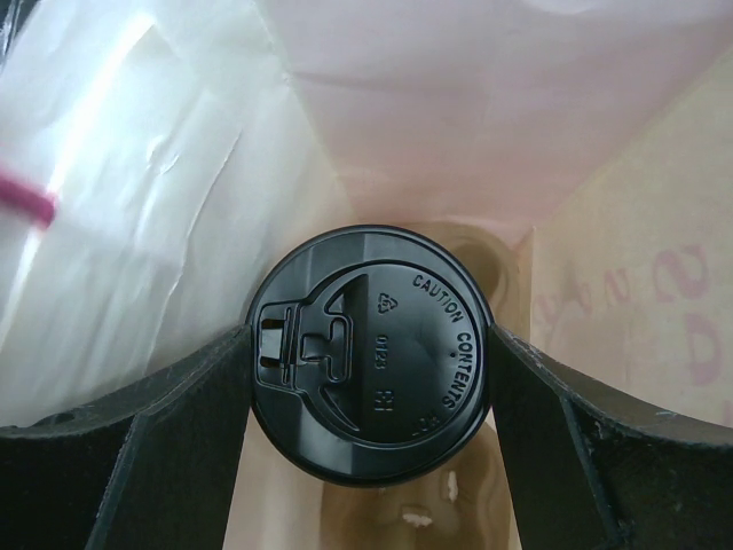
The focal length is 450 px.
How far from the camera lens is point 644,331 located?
0.577 feet

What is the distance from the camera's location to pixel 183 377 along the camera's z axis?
0.097 meters

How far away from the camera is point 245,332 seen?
0.134 meters

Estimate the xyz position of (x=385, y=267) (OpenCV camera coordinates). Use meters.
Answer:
(0.003, -0.005, 0.149)

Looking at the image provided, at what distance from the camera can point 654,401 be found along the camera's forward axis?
15.8 centimetres

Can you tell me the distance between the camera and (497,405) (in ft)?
0.431

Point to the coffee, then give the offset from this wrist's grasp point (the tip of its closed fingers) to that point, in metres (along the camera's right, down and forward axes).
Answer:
(372, 354), offset (0.001, 0.005, -0.005)

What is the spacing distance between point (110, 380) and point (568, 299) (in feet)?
0.670

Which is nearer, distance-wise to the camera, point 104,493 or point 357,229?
point 104,493

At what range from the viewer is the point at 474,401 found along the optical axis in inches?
5.55

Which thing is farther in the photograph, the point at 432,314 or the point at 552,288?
the point at 552,288

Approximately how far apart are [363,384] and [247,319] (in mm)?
42

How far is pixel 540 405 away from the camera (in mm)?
98

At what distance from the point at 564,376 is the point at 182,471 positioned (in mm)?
82

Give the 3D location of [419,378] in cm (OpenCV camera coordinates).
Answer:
(1.4, 3.1, 14.3)

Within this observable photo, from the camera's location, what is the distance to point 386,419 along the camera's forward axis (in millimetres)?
141

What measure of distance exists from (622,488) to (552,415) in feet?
0.084

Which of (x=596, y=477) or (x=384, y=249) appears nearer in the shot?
(x=596, y=477)
